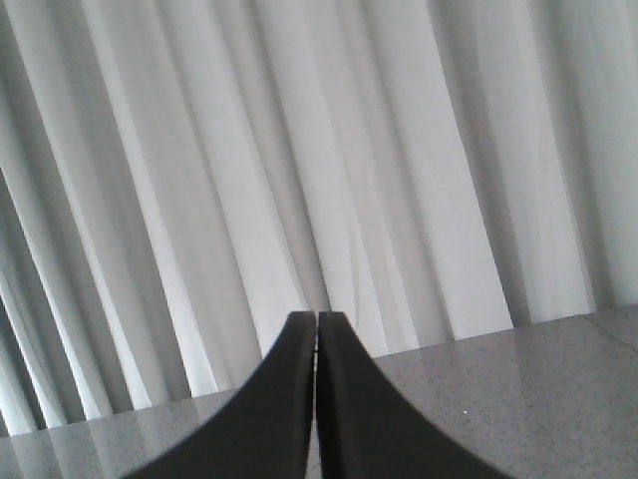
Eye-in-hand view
Can you tell how far point (371,340) is from the camera? (Unit: cm) Leave out the unit.
81.4
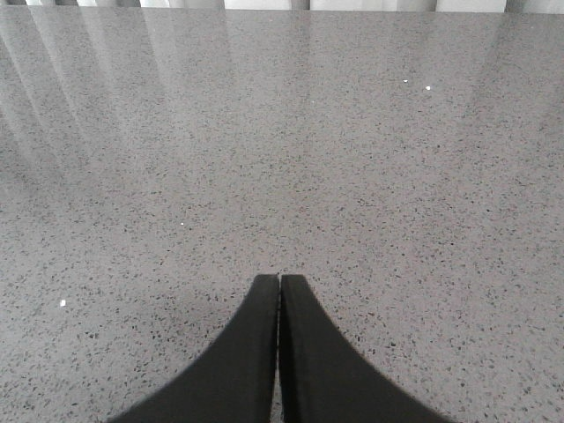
Can you tell how far point (137,266) is from the camera? (Unit: cm) Leave out the unit.
32.7
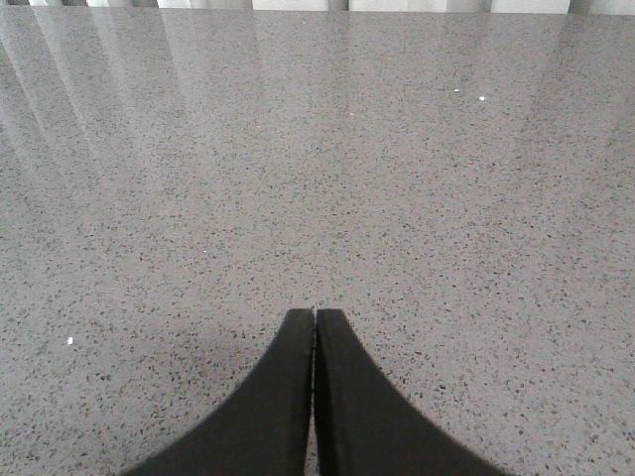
Can you tell how far point (472,151) is from the camera? (Unit: cm) Leave out the unit.
43.3
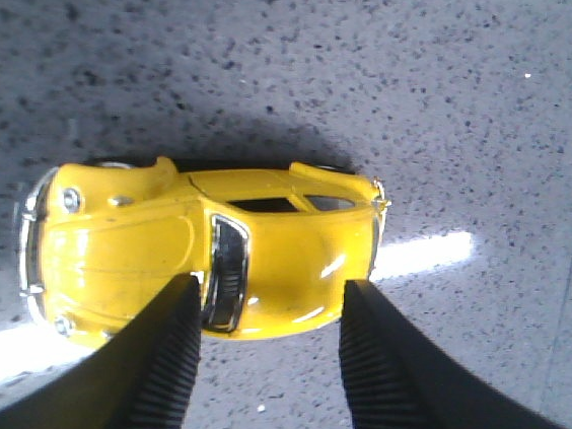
Can you tell how far point (538,333) is from the camera? (Unit: cm) Leave out the unit.
28.7
